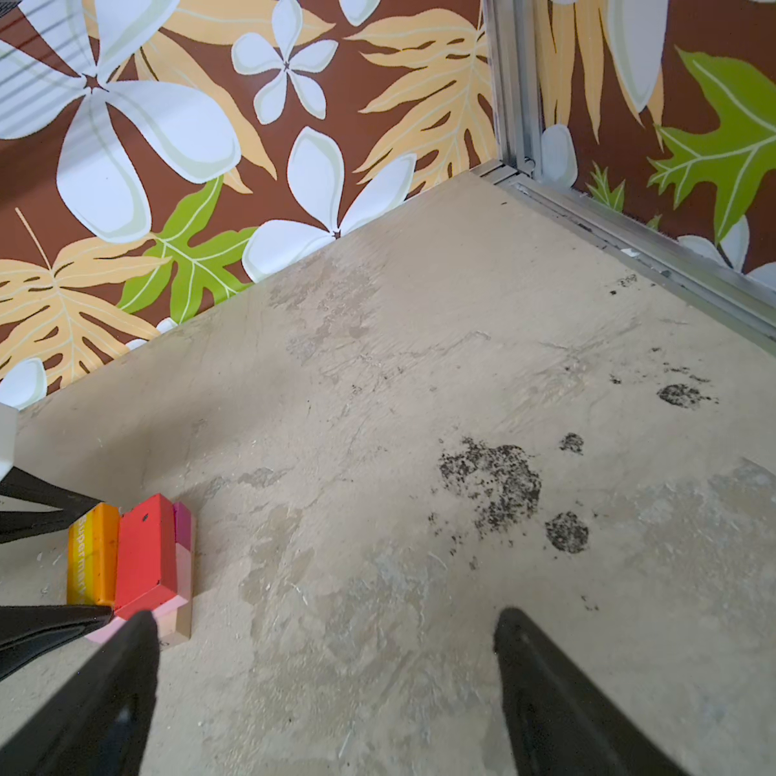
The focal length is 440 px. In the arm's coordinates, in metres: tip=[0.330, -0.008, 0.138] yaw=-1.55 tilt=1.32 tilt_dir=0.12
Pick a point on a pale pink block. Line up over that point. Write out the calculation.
Pale pink block: at (183, 570)
Going straight down, the gripper lands at: (444, 753)
Offset right in the image ~ -0.127 m
Offset up in the image ~ 0.085 m
Image right, in the arm's axes = (cos(yaw), sin(yaw)) = (cos(-1.55), sin(-1.55)) = (0.021, -1.000)
Image up, in the arm's axes = (-sin(yaw), cos(yaw)) = (1.000, 0.021)
Move = offset right * image right + offset up * image up = -0.127 * (0.021, -1.000) + 0.085 * (1.000, 0.021) = (0.082, 0.129) m
New position = tip + move = (0.330, -0.008) + (0.082, 0.129) = (0.412, 0.121) m
Distance to move = sqrt(0.082**2 + 0.129**2) = 0.153 m
Lined up already (within 0.02 m)? 0.153 >= 0.02, so no
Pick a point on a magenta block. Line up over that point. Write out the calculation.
Magenta block: at (182, 526)
Going straight down, the gripper lands at: (444, 753)
Offset right in the image ~ -0.135 m
Offset up in the image ~ 0.112 m
Image right, in the arm's axes = (cos(yaw), sin(yaw)) = (cos(-1.55), sin(-1.55)) = (0.021, -1.000)
Image up, in the arm's axes = (-sin(yaw), cos(yaw)) = (1.000, 0.021)
Move = offset right * image right + offset up * image up = -0.135 * (0.021, -1.000) + 0.112 * (1.000, 0.021) = (0.109, 0.137) m
New position = tip + move = (0.330, -0.008) + (0.109, 0.137) = (0.439, 0.129) m
Distance to move = sqrt(0.109**2 + 0.137**2) = 0.175 m
Lined up already (within 0.02 m)? 0.175 >= 0.02, so no
